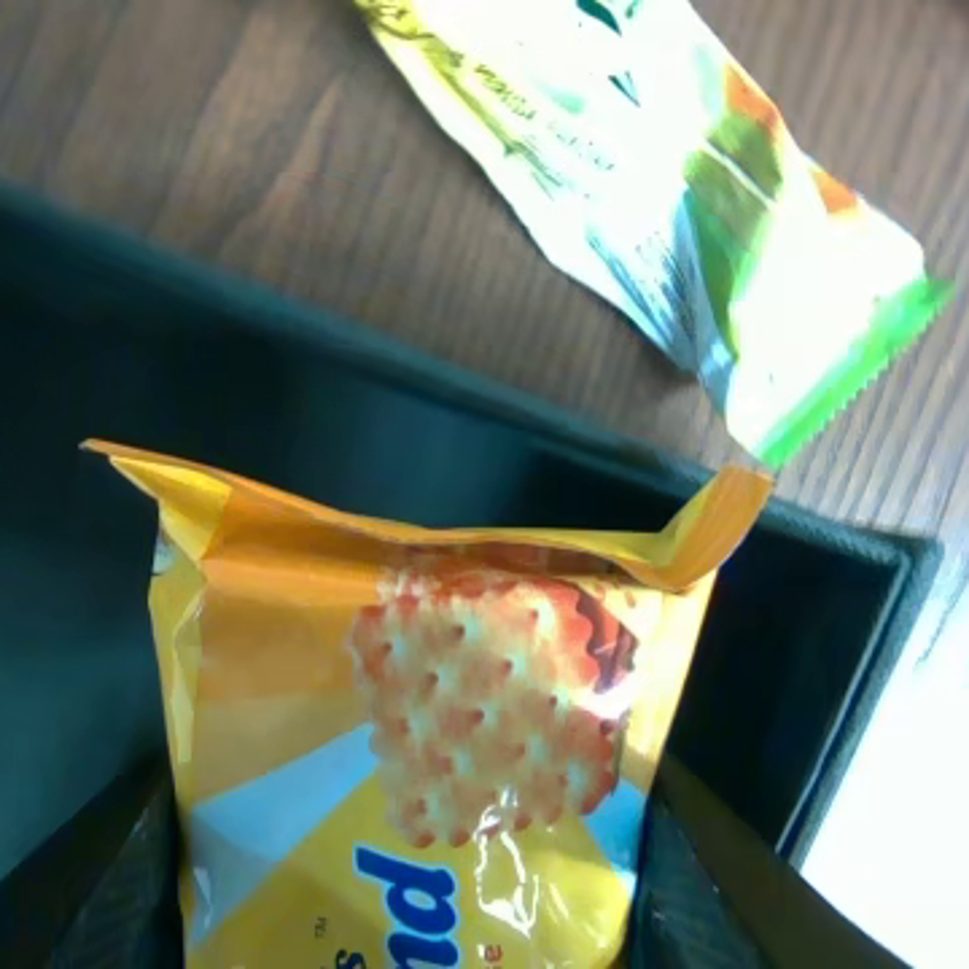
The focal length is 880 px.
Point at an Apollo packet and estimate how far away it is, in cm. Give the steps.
Location: (620, 130)
Opposite edges: (548, 253), (740, 69)
Apparent size = √((740 - 548)² + (253 - 69)²) = 266 px
Real size ≈ 4.7 cm
Distance from the camera = focal length · real size / apparent size = 880 · 4.7 / 266 = 15.5 cm
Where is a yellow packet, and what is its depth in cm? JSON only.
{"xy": [423, 676], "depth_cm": 7.9}
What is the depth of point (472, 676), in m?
0.08
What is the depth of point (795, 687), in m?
0.11
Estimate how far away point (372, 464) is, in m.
0.18
